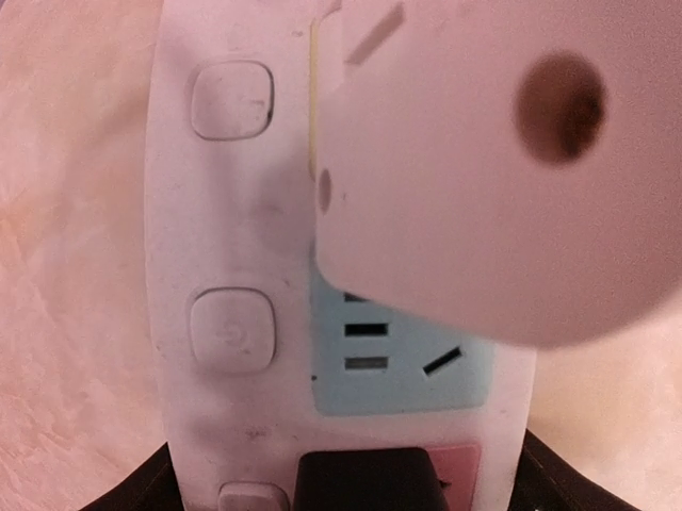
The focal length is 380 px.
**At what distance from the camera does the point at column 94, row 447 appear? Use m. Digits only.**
0.116

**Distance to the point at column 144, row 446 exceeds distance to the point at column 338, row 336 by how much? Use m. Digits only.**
0.049

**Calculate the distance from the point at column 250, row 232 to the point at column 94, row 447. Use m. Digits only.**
0.129

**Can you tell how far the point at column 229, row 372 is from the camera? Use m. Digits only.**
0.063

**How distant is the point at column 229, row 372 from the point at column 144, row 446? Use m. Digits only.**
0.087

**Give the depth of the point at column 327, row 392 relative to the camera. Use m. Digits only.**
0.063

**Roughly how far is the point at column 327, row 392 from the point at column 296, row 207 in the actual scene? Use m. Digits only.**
0.032

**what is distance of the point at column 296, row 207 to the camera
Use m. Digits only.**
0.062

